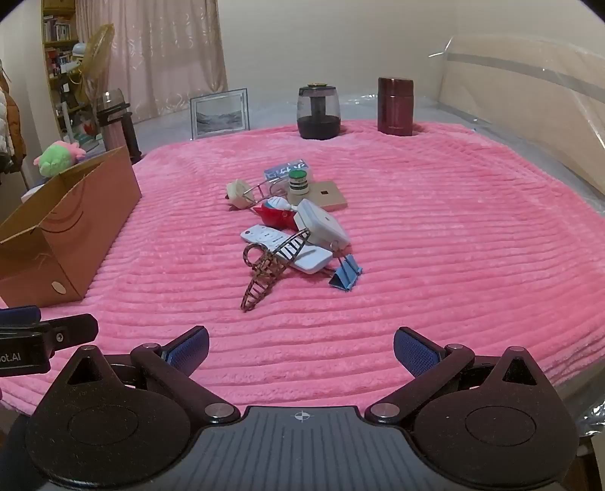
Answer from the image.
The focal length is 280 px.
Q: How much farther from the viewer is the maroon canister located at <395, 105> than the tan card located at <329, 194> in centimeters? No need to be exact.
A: The maroon canister located at <395, 105> is farther by 26 cm.
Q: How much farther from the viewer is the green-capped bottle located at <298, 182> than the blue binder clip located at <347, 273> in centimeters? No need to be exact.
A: The green-capped bottle located at <298, 182> is farther by 14 cm.
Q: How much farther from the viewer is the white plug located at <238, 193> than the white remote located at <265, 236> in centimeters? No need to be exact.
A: The white plug located at <238, 193> is farther by 8 cm.
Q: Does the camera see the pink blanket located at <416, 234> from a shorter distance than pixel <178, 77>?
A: Yes.
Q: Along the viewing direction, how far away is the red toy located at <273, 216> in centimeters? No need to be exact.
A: About 39 cm from the camera.
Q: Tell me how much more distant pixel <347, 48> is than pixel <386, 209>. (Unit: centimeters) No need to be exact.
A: Around 77 cm deeper.
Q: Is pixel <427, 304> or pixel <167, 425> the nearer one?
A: Pretty sure it's pixel <167, 425>.
